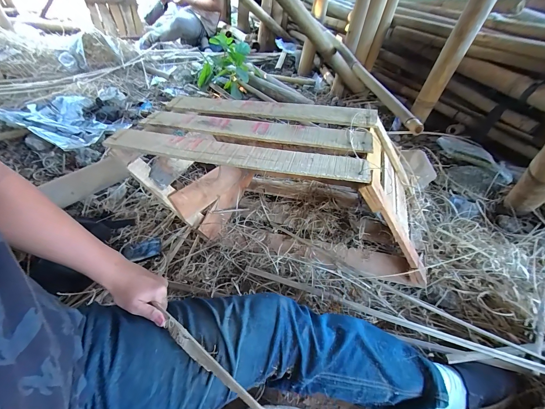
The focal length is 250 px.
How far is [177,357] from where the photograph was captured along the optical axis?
0.379 m

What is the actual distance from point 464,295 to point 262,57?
1.920 metres

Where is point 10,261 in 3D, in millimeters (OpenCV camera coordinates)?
(-236, 51, 228)

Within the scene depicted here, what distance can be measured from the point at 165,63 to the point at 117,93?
632 millimetres

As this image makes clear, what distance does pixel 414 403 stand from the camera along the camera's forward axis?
47.1cm

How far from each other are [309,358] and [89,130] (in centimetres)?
130.7

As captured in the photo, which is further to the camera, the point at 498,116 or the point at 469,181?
the point at 498,116

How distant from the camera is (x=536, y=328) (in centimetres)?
53.7

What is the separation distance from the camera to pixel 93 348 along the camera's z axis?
1.181 ft

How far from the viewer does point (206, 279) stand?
0.677m

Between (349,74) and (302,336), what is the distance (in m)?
1.329

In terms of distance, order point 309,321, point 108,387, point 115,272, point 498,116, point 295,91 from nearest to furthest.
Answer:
point 108,387, point 115,272, point 309,321, point 498,116, point 295,91

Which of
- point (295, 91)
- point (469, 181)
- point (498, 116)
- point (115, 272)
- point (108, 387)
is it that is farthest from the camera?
point (295, 91)

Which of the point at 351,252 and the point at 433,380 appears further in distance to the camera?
the point at 351,252

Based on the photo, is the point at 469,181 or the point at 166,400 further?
the point at 469,181

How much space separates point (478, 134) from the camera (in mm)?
1169

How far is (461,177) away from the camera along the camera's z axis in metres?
1.010

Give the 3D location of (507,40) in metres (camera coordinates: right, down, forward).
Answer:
(0.948, -0.663, 1.027)

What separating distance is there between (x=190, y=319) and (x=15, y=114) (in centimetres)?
134.9

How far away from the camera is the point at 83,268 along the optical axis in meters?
0.390

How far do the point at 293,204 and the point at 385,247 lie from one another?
1.022ft

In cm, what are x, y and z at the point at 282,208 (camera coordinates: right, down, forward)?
(3.2, 1.3, 83.5)

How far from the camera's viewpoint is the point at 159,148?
57.0 centimetres
